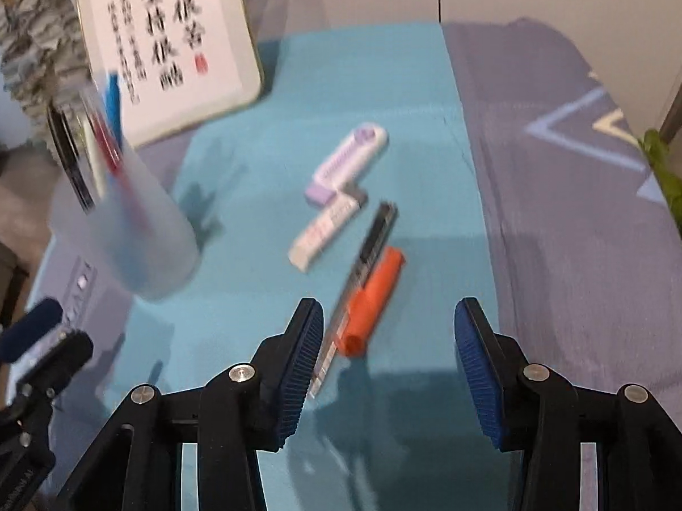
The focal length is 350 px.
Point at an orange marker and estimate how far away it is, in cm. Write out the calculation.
Pixel: (366, 305)
Edge pixels: (343, 354), (393, 247)
Size in the image = √((393 - 343)² + (354 - 247)²) = 118 px
True size ≈ 6.6 cm
Depth = focal length · true size / size in the image = 350 · 6.6 / 118 = 19.6 cm
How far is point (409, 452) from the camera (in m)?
0.143
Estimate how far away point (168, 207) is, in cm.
19.5
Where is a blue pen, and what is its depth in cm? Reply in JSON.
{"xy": [114, 103], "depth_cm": 14.2}
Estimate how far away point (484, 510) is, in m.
0.120
